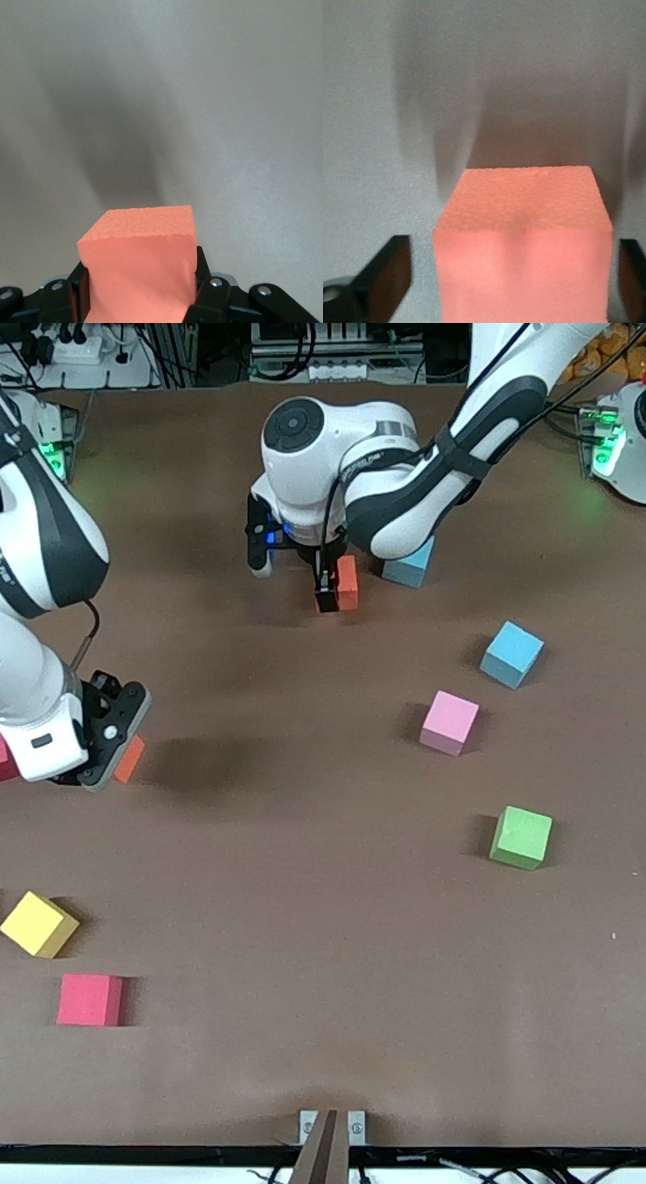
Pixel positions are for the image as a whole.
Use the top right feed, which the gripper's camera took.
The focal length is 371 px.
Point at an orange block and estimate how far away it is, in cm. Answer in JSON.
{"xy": [521, 268], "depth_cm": 12.0}
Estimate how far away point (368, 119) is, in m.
0.166
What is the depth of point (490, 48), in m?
0.159
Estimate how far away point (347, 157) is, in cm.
17.0
